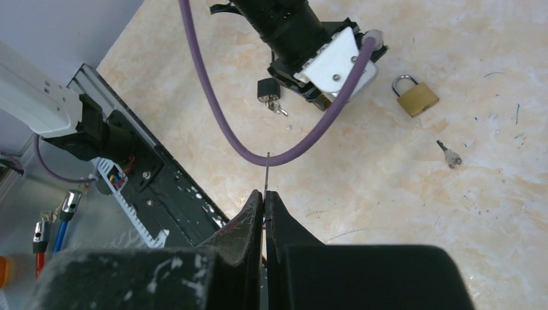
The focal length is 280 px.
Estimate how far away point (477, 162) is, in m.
0.315
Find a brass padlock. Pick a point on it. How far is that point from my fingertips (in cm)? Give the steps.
Where the fingertips would meet: at (266, 195), depth ~ 14.9 cm
Brass padlock: at (419, 98), depth ~ 34.4 cm
Forward = object depth - fingertip depth = 34.4 - 14.9 = 19.5 cm
Right of the fingertips ~ 18.4 cm
Down from the fingertips ~ -9.3 cm
Total distance = sqrt(forward**2 + right**2 + down**2) = sqrt(19.5**2 + 18.4**2 + (-9.3)**2) = 28.4 cm
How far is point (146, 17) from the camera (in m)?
0.628
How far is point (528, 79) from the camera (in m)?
0.314
